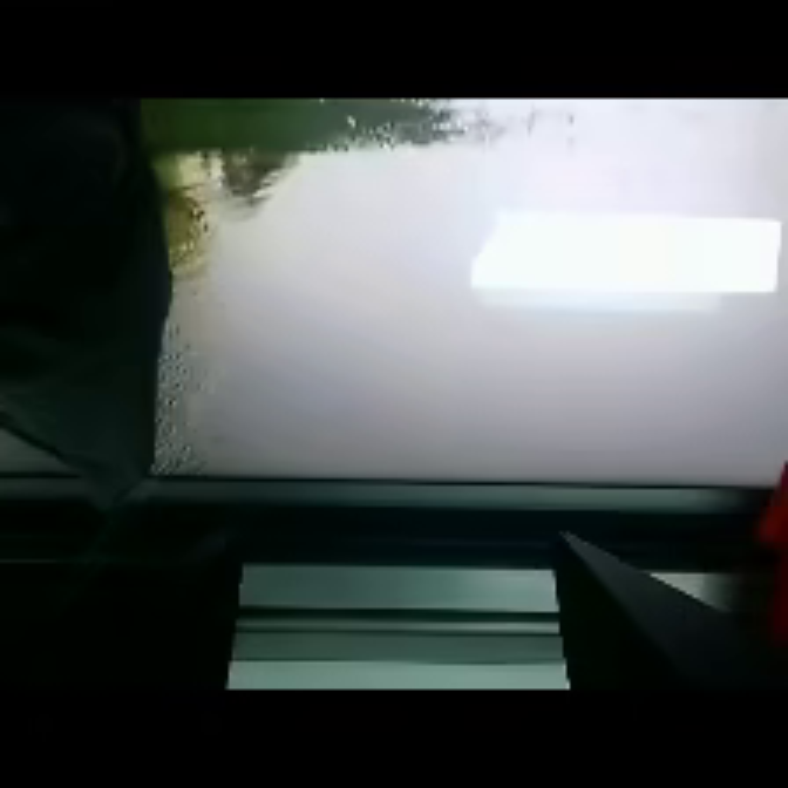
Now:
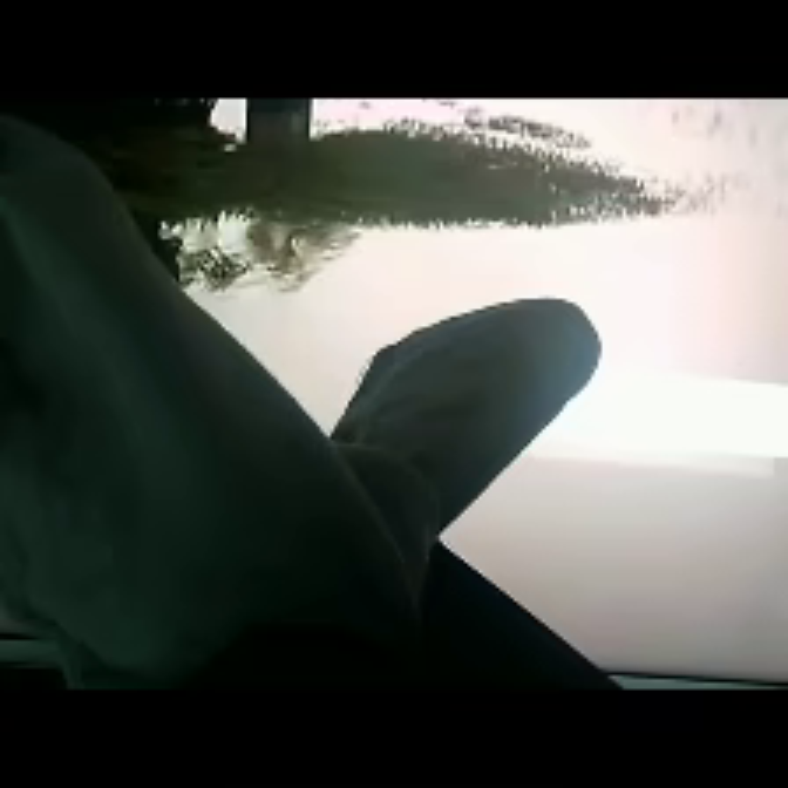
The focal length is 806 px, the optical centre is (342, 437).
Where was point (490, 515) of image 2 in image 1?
[418, 348]
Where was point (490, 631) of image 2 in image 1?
on the gripper
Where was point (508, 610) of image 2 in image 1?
on the gripper
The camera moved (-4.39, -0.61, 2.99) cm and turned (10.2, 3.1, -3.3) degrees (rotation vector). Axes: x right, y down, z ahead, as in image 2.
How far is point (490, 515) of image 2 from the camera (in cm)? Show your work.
Same point in image 1: (418, 348)
Lens distortion: small
With the camera's turn undone = (418, 348) rotated by (-10.2, -3.1, 3.3) degrees = (375, 495)
Disparity in x = 375 − 490 = -115 px
Pixels from centre = 375 − 342 = 33 px
Depth = (focal length × move right − pixels from centre × move ahead) ÷ disparity = (806 × (-4.39) − 33 × 2.99) ÷ (-115) = (-3538.34 − 98.67) ÷ (-115) = -3637.01 ÷ (-115) = 31.6 cm
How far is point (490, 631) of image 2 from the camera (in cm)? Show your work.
Same point in image 1: it moves with the camera, so can't triangulate
Depth ≈ 11.8 cm
